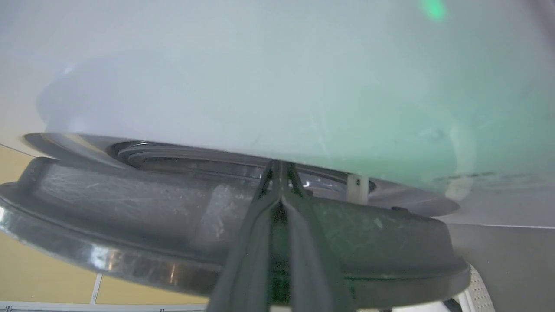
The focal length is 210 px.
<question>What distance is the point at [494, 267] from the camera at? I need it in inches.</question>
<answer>15.0 in.</answer>
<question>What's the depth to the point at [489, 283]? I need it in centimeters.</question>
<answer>38.0 cm.</answer>
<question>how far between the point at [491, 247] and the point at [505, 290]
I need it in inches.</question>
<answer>3.0 in.</answer>
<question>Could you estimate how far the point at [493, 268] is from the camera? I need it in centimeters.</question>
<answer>38.2 cm.</answer>
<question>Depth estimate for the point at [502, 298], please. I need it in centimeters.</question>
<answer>36.1 cm.</answer>
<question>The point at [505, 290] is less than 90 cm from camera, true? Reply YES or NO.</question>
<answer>YES.</answer>
